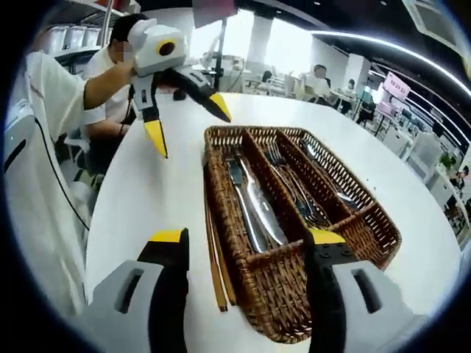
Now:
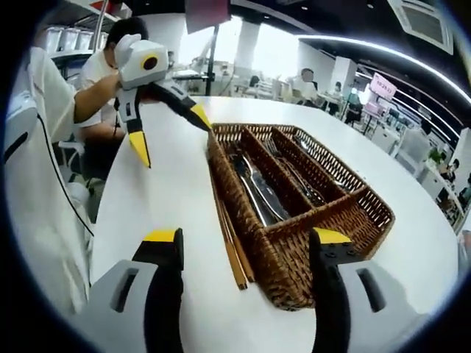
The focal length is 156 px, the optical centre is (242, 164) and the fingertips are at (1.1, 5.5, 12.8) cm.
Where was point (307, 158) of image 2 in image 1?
[312, 168]
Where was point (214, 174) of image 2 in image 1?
[207, 184]
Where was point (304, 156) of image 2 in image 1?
[309, 165]
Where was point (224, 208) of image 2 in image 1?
[213, 223]
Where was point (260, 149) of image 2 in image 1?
[259, 156]
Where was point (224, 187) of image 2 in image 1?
[215, 199]
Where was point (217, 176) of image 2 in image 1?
[210, 187]
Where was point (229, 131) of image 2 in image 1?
[229, 134]
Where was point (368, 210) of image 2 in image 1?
[374, 228]
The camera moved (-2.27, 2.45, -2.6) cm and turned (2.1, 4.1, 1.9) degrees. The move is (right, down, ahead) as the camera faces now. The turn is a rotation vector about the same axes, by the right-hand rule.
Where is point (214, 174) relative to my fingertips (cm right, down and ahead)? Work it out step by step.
In image 1: (207, 184)
Lens distortion: small
With the camera's turn undone = (207, 184) rotated by (-2.1, -4.1, -1.9) degrees = (196, 192)
Disparity in x = 196 - 214 = -18 px
Pixels from centre = 196 - 242 = -46 px
Depth = (focal length * move right - pixels from centre * move ahead) / disparity = (156 * (-2.27) - (-46) * (-2.6)) / (-18) = (-354.12 - 119.6) / (-18) = -473.72 / (-18) = 26.3 cm
Right of the camera = (x - centre x) * depth / focal length = (214 - 242) * 26.3 / 156 = -4.7 cm
Down from the camera = (y - centre y) * depth / focal length = (174 - 164) * 26.3 / 156 = 1.7 cm
From the fingertips = (right, down, depth) - fingertips = (-4.7, 1.7, 26.3) - (1.1, 5.5, 12.8) = (-5.8, -3.8, 13.5) cm
If I closed now, would that point be between the fingertips? no
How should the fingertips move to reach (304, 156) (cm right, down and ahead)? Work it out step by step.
In image 1: (309, 165)
Lens distortion: small
With the camera's turn undone = (309, 165) rotated by (-2.1, -4.1, -1.9) degrees = (296, 169)
Disparity in y = 169 - 156 = 13 px
Pixels from centre = 169 - 164 = 5 px
Depth = (focal length * move down - pixels from centre * move ahead) / disparity = (156 * 2.45 - 5 * (-2.6)) / 13 = (382.2 - (-13)) / 13 = 395.2 / 13 = 30.4 cm
Right of the camera ~ 12.6 cm
Down from the camera ~ -1.7 cm
From the fingertips = (right, down, depth) - fingertips = (12.6, -1.7, 30.4) - (1.1, 5.5, 12.8) = (11.5, -7.2, 17.6) cm
If I closed now, would that point be between the fingertips? no
